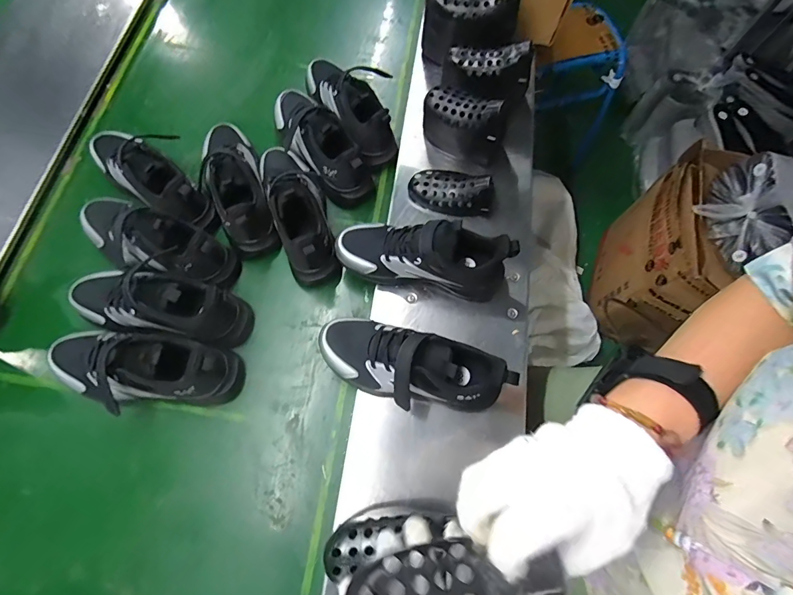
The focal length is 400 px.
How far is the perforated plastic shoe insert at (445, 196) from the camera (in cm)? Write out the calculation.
Edge pixels: (407, 188), (494, 198)
Real size parallel to the image plane ≈ 14.6 cm
Apparent size = √((494 − 407)² + (198 − 188)²) = 88 px
Distance = focal length × real size ÷ apparent size = 400 × 14.6 ÷ 88 = 66.4 cm
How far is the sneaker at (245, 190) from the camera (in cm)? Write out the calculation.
Edge pixels: (217, 125), (252, 258)
Real size parallel to the image plane ≈ 22.5 cm
Apparent size = √((252 − 217)² + (258 − 125)²) = 138 px
Distance = focal length × real size ÷ apparent size = 400 × 22.5 ÷ 138 = 65.2 cm
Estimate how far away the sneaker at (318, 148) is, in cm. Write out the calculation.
Edge pixels: (278, 96), (368, 199)
Real size parallel to the image plane ≈ 23.7 cm
Apparent size = √((368 − 278)² + (199 − 96)²) = 137 px
Distance = focal length × real size ÷ apparent size = 400 × 23.7 ÷ 137 = 69.2 cm
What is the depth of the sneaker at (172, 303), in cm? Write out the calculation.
Edge pixels: (69, 289), (254, 319)
Real size parallel to the image plane ≈ 26.7 cm
Apparent size = √((254 − 69)² + (319 − 289)²) = 187 px
Distance = focal length × real size ÷ apparent size = 400 × 26.7 ÷ 187 = 57.1 cm
